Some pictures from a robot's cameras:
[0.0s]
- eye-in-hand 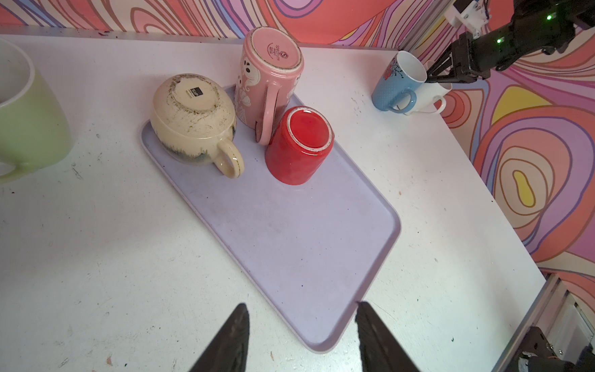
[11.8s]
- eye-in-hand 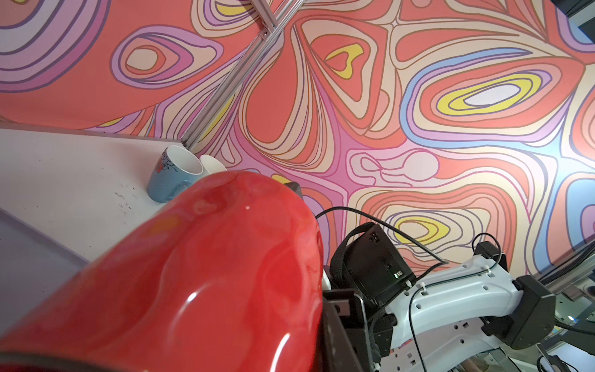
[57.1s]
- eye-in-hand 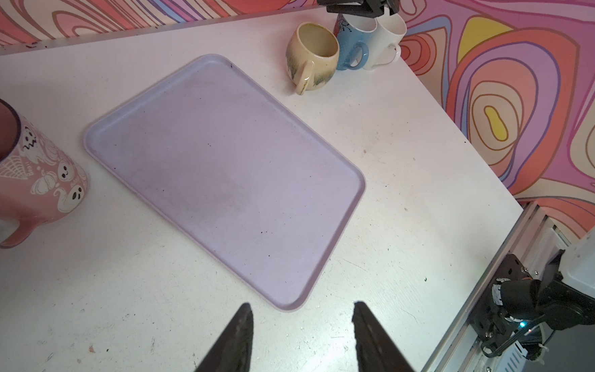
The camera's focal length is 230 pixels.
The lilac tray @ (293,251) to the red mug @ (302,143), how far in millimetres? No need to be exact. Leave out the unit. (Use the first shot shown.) 146
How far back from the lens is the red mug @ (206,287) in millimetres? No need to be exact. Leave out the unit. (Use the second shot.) 56
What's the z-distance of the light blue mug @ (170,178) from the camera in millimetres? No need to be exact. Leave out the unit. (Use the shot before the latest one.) 470
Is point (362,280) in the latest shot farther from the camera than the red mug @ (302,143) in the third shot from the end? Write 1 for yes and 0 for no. 1
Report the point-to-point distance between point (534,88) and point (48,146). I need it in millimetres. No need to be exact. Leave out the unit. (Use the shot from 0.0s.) 883
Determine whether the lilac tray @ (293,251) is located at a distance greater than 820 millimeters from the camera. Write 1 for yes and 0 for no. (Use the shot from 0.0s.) 0
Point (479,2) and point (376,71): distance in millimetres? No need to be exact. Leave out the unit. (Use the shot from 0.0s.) 235
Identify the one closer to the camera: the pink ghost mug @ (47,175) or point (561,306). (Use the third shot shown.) pink ghost mug @ (47,175)
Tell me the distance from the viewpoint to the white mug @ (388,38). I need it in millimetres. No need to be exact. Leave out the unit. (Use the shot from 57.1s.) 481
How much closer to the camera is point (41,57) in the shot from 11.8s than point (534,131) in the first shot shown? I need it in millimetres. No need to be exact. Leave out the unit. 152
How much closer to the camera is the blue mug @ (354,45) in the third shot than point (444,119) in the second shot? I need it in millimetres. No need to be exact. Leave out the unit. 146
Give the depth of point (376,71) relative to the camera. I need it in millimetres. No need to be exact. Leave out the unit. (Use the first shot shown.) 612
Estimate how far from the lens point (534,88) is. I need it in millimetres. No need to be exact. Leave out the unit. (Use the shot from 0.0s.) 519
